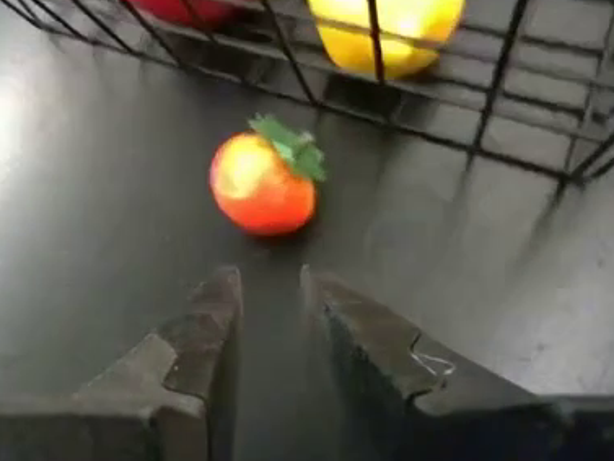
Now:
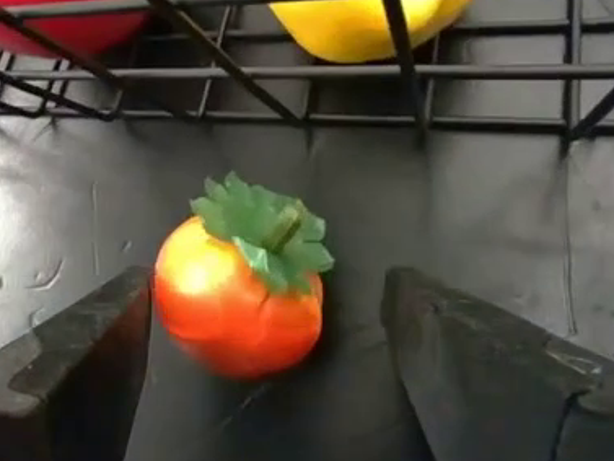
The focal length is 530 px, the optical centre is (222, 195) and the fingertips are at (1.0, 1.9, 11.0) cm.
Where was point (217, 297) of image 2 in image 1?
[257, 174]
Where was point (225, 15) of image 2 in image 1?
[287, 24]
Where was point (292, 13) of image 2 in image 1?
[328, 32]
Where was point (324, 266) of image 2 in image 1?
[318, 176]
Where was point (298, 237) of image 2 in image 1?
[308, 154]
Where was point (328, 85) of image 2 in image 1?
[339, 85]
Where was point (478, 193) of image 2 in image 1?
[412, 181]
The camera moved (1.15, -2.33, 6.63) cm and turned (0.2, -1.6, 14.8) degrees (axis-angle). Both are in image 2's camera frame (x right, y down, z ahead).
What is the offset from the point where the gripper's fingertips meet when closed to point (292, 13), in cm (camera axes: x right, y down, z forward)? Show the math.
Same point in image 1: (328, 32)
Lens distortion: small
Without the rotation = (328, 32) rotated by (-0.2, 1.6, -14.8) degrees = (298, 10)
Disparity in x = 298 - 292 = 6 px, too small to triangulate
Estimated depth ≈ 10.5 cm
Right of the camera = (x - centre x) · depth / focal length = (292 - 222) · 10.5 / 530 = 1.4 cm
Down from the camera = (y - centre y) · depth / focal length = (13 - 195) · 10.5 / 530 = -3.6 cm
From the fingertips = (right, down, depth) - fingertips = (1.4, -3.6, 10.5) - (1.0, 1.9, 11.0) = (0.4, -5.5, -0.5) cm
Is that point where the fingertips would close? no
